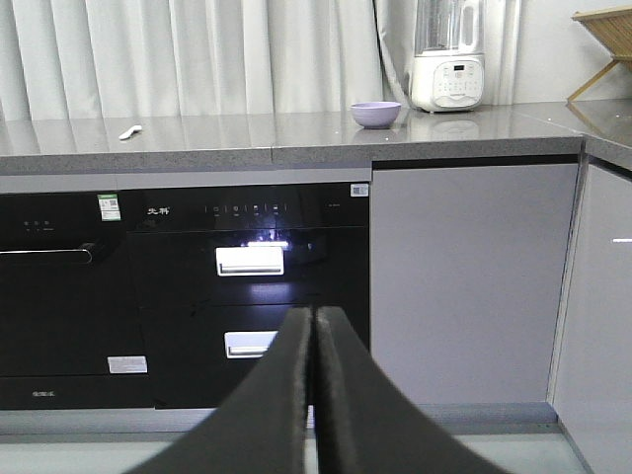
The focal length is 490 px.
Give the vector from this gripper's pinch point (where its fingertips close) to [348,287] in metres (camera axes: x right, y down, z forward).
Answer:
(0.081, 0.134, 1.120)

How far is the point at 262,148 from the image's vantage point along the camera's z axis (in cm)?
110.4

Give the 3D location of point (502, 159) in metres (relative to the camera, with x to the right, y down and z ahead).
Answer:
(0.416, -0.141, 1.113)

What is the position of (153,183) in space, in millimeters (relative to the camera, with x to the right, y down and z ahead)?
(-375, -91, 1152)

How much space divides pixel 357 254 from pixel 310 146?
292 millimetres

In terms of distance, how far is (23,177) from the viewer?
1149 mm

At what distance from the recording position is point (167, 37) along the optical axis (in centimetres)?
166.1

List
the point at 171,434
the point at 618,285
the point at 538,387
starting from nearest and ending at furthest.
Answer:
1. the point at 618,285
2. the point at 538,387
3. the point at 171,434

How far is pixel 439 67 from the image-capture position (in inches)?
57.19

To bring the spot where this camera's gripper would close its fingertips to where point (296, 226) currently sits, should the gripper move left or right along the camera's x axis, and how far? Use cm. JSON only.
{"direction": "left", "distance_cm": 4.5}

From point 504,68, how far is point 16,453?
1866 millimetres

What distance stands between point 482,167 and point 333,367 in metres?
1.11

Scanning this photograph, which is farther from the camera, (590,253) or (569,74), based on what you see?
(569,74)

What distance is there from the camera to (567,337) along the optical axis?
48.00 inches

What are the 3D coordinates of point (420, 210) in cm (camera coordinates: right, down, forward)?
(24.5, -2.7, 116.0)

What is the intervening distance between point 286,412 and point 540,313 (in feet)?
4.33

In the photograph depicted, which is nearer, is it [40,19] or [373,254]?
[373,254]

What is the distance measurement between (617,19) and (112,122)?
151.1 cm

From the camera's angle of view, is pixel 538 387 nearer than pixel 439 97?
Yes

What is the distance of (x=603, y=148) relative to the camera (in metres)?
1.01

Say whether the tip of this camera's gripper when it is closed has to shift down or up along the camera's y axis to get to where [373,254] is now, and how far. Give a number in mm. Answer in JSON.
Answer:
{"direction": "down", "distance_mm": 48}

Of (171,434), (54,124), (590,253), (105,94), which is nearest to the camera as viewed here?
(590,253)

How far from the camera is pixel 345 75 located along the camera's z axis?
169.0 cm

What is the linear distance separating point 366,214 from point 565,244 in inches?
18.66

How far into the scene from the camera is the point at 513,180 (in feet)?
3.70

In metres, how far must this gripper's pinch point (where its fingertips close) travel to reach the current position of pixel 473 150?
1.05

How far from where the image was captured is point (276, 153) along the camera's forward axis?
3.637 ft
